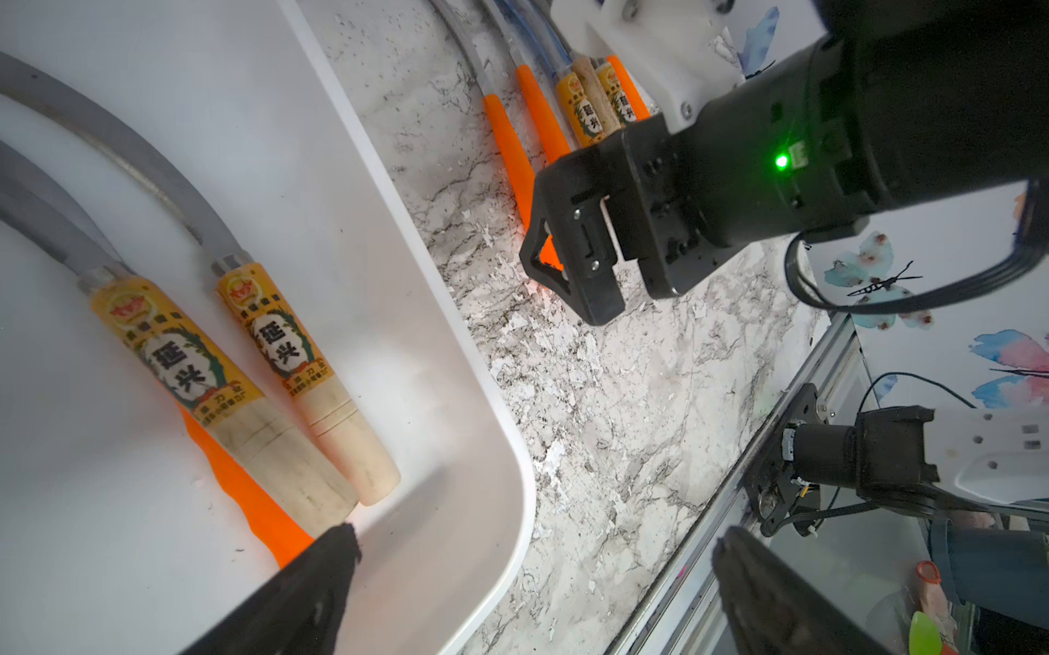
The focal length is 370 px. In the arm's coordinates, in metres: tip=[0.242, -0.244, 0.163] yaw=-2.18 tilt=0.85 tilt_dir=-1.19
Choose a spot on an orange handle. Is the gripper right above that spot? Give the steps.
Orange handle: at (631, 96)
Spot straight below the gripper: (402, 473)
Error right in the image ≈ 0.192 m
Error up in the image ≈ 0.309 m
Image right, in the arm's axes = (cos(yaw), sin(yaw)) = (cos(-2.18), sin(-2.18)) = (-0.572, -0.820)
Image up, in the arm's axes = (-sin(yaw), cos(yaw)) = (0.820, -0.572)
Move = error right × image right + error up × image up = 0.192 × (-0.572, -0.820) + 0.309 × (0.820, -0.572) = (0.144, -0.334) m
New position = tip + move = (0.242, -0.244) + (0.144, -0.334) = (0.386, -0.578) m
Length of the move = √(0.144² + (-0.334)²) = 0.364 m
Lined up (within 0.02 m)? 0.364 ≥ 0.02, so no
